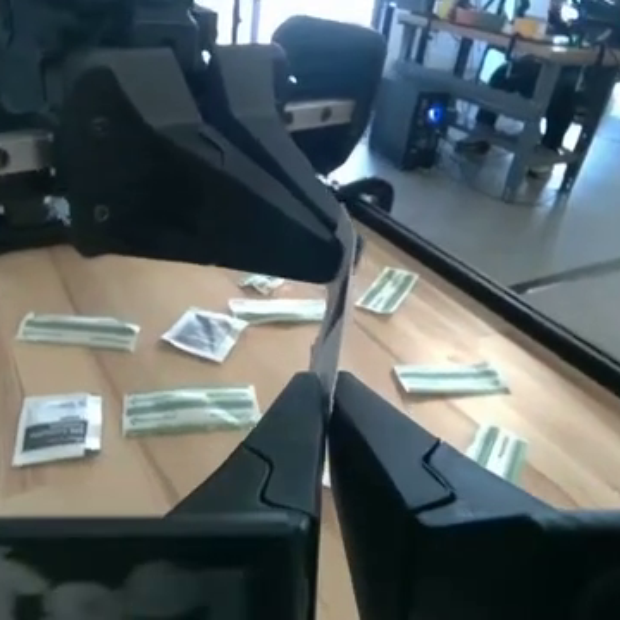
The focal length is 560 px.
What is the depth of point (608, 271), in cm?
268.3
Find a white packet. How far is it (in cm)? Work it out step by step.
Position in the image: (61, 419)
Edges: (18, 432), (101, 425)
Apparent size = sqrt((101 - 18)^2 + (432 - 425)^2) = 83 px
Real size ≈ 4.9 cm
Distance from the camera = focal length * real size / apparent size = 560 * 4.9 / 83 = 33.1 cm
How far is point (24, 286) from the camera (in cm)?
47.7
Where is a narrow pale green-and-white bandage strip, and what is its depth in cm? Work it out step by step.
Position in the image: (190, 410)
Edges: (125, 414), (258, 405)
Apparent size = sqrt((258 - 125)^2 + (414 - 405)^2) = 133 px
Real size ≈ 8.8 cm
Distance from the camera = focal length * real size / apparent size = 560 * 8.8 / 133 = 37.1 cm
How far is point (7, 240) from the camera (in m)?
0.519
